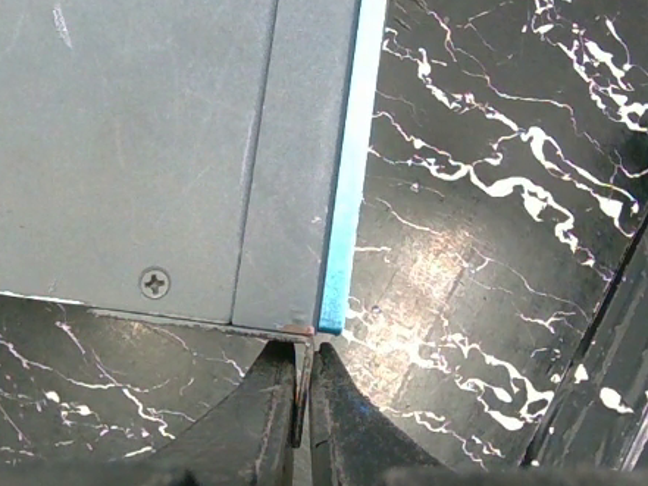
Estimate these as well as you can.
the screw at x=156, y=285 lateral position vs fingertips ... Left: 2.5 cm
